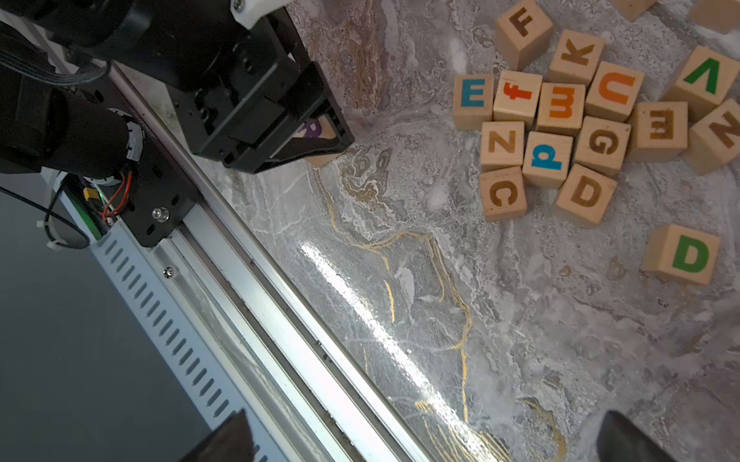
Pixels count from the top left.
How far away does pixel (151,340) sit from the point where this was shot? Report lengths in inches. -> ~13.9 inches.
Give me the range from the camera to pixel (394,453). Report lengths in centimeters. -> ~27.0 centimeters.
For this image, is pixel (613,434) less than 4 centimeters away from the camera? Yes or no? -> No.
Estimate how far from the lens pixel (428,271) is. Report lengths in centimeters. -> ~27.6 centimeters.
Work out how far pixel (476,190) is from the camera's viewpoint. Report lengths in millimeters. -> ~270 millimeters.
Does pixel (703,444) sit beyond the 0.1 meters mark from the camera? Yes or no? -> Yes.
